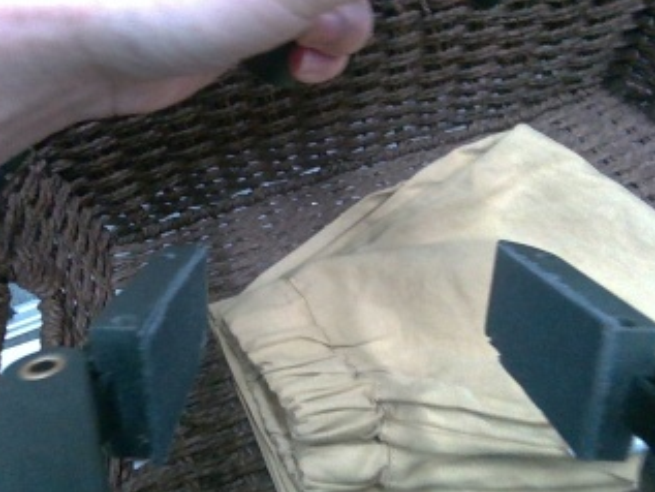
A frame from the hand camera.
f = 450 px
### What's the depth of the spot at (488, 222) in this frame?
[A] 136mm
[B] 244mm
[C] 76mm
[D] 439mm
[B]

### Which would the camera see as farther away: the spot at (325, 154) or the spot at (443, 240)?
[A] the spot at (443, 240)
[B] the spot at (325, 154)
[B]

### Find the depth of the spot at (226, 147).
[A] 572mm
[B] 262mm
[B]

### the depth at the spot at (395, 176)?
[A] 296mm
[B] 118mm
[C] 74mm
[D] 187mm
[A]

